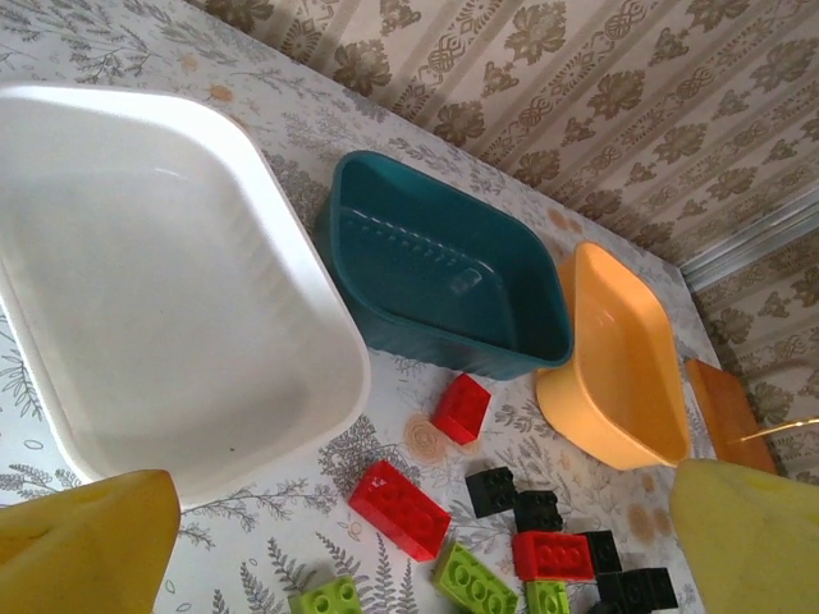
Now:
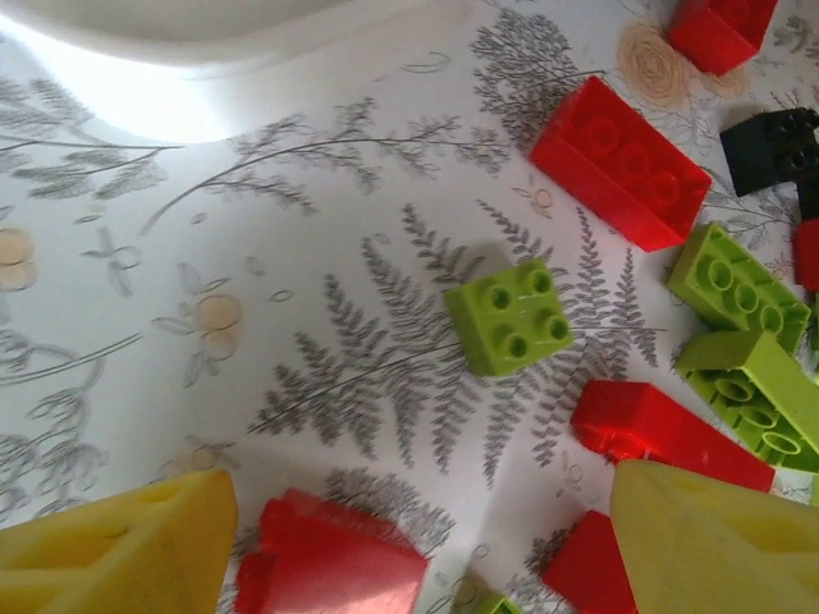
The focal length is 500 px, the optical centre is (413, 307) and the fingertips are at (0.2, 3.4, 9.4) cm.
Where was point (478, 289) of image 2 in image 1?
[310, 598]
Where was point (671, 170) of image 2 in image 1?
[427, 512]
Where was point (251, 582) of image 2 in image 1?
out of view
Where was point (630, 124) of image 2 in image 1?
[404, 486]
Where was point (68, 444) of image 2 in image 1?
out of view
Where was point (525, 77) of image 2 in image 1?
[348, 451]
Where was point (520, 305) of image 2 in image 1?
[334, 608]
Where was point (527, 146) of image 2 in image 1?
[348, 494]
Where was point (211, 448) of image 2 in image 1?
out of view
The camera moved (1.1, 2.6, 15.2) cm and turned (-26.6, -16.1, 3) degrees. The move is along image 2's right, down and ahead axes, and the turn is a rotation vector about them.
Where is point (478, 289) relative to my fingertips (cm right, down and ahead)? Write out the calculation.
Match in image 1: (310, 598)
Lens distortion: too large to triangulate
Estimated depth: about 15.9 cm
Right of the camera = (x - centre x) * depth / focal length = (478 - 413) * 15.9 / 500 = 2.1 cm
Down from the camera = (y - centre y) * depth / focal length = (289 - 307) * 15.9 / 500 = -0.6 cm
From the fingertips = (right, down, depth) - fingertips = (2.1, -0.6, 15.9) - (0.2, 3.4, 9.4) = (1.9, -4.0, 6.5) cm
Between the fingers? no
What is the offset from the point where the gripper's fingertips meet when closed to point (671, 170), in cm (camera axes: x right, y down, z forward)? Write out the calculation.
Match in image 1: (427, 512)
Lens distortion: small
With the camera's turn undone = (427, 512) rotated by (26.6, 16.1, -3) degrees = (573, 267)
Parallax in x = 573 - 671 = -98 px
Pixels from centre = 573 - 413 = 160 px
Depth = (focal length * move right - pixels from centre * move ahead) / parallax = (500 * 1.1 - 160 * 15.2) / (-98) = (550 - 2432) / (-98) = -1882 / (-98) = 19.2 cm
Right of the camera = (x - centre x) * depth / focal length = (671 - 413) * 19.2 / 500 = 9.9 cm
Down from the camera = (y - centre y) * depth / focal length = (170 - 307) * 19.2 / 500 = -5.3 cm
From the fingertips = (right, down, depth) - fingertips = (9.9, -5.3, 19.2) - (0.2, 3.4, 9.4) = (9.7, -8.7, 9.8) cm
Between the fingers? no
